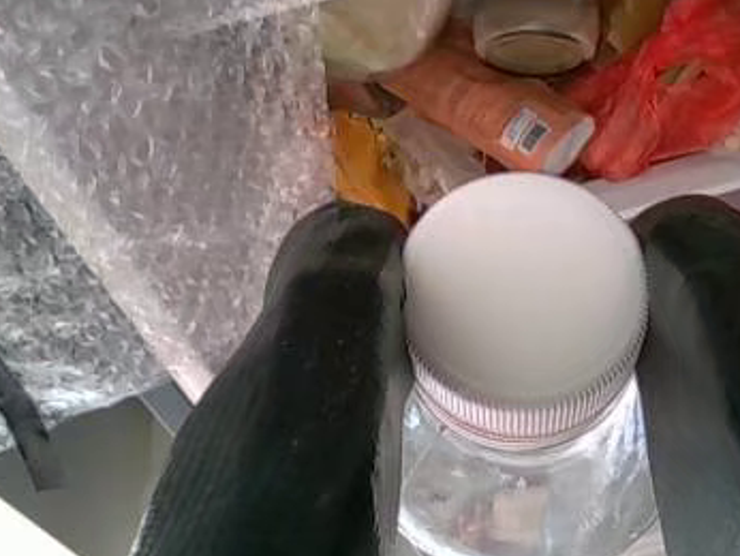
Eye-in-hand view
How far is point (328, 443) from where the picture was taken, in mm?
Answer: That's 63 millimetres.
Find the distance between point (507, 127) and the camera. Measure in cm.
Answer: The camera is 51 centimetres from point (507, 127).
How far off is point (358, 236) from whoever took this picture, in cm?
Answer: I'd say 9 centimetres.
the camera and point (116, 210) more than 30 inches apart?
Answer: No
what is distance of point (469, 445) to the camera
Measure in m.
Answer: Around 0.10 metres.
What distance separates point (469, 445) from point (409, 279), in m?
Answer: Around 0.02 metres, point to point.
